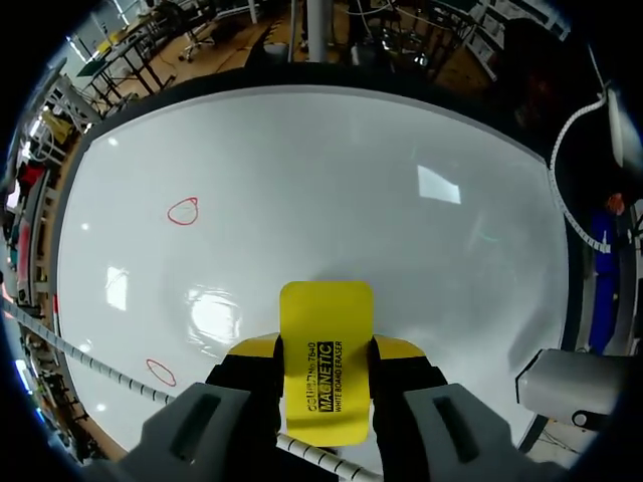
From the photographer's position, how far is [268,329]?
144 millimetres

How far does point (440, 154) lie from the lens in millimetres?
171

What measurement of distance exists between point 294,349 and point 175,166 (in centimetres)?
20.4

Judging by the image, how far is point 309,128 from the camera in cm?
17.2

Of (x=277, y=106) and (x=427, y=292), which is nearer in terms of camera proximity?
(x=427, y=292)

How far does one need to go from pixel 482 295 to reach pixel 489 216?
7.8 centimetres

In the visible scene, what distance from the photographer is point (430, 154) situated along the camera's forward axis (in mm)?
171

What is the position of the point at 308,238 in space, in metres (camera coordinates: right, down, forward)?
(-0.013, -0.005, 0.155)

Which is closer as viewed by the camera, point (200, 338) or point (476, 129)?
point (200, 338)

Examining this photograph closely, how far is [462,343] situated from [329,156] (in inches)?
7.91

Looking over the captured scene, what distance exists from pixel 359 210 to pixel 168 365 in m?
0.22

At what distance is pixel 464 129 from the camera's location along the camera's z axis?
0.590ft

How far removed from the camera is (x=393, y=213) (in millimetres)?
160

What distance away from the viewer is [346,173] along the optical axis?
165 millimetres

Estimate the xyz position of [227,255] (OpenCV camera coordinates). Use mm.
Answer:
(-77, 8, 152)

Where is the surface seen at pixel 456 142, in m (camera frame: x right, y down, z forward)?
(0.139, -0.111, 0.175)

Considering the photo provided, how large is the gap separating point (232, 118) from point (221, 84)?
84 mm

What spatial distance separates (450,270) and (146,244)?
27.9 centimetres

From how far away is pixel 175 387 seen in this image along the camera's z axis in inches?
5.08

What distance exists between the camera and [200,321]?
0.467 ft
